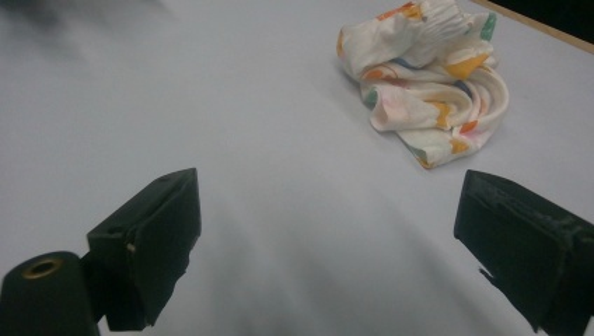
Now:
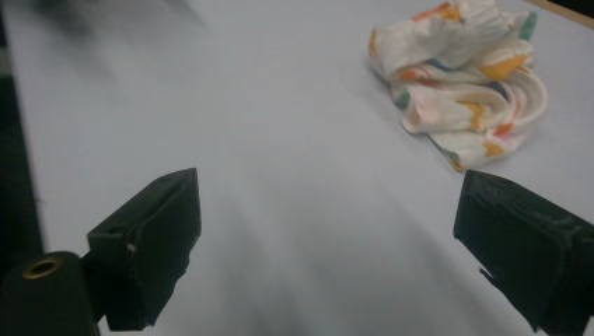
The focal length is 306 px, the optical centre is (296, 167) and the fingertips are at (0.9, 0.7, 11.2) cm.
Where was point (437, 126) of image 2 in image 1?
[405, 124]
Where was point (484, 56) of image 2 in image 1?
[447, 56]
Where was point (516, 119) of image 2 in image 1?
[481, 117]
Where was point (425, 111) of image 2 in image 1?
[392, 109]
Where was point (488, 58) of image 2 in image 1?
[452, 57]
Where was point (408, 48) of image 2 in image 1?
[374, 47]
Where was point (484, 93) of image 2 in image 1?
[449, 91]
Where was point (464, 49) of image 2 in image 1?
[428, 48]
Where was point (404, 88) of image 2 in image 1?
[372, 87]
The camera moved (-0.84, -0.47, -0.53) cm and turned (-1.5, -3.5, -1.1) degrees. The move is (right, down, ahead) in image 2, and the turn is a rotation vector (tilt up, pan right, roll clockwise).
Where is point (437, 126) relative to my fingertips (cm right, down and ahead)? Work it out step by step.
In image 1: (405, 124)
Lens distortion: small
Corrected for the turn = (405, 124) rotated by (1.5, 3.5, 1.1) degrees = (428, 117)
Disparity in x = 428 - 437 = -9 px, too small to triangulate
Estimated depth ≈ 19.3 cm
Right of the camera = (x - centre x) * depth / focal length = (437 - 296) * 19.3 / 306 = 8.9 cm
Down from the camera = (y - centre y) * depth / focal length = (126 - 167) * 19.3 / 306 = -2.6 cm
Offset = (right, down, depth) - fingertips = (8.9, -2.6, 19.3) - (0.9, 0.7, 11.2) = (8.0, -3.3, 8.1) cm
If I closed now, would that point be between the fingertips? no
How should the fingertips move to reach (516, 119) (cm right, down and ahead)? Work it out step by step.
In image 1: (481, 117)
Lens distortion: small
Corrected for the turn = (481, 117) rotated by (1.5, 3.5, 1.1) degrees = (510, 110)
Disparity in y = 110 - 119 = -9 px, too small to triangulate
Estimated depth ≈ 20.3 cm
Right of the camera ≈ 14.8 cm
Down from the camera ≈ -3.2 cm
Offset = (right, down, depth) - fingertips = (14.8, -3.2, 20.3) - (0.9, 0.7, 11.2) = (13.9, -3.9, 9.1) cm
If I closed now, would that point be between the fingertips? no
